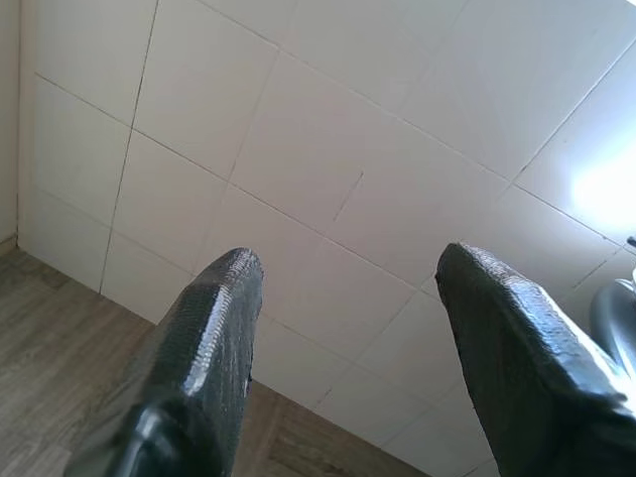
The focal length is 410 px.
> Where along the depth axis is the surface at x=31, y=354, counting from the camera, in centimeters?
Close to 81.9 centimeters.
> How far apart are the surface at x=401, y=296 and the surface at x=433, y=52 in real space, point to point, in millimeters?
About 418 millimeters, straight-line.
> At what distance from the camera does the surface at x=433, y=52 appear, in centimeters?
54.4 centimeters from the camera.
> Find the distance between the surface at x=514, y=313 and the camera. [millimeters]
68 millimeters or so.
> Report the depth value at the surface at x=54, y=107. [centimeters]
I'd say 76.7 centimeters.
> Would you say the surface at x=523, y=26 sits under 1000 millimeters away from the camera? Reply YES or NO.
YES.
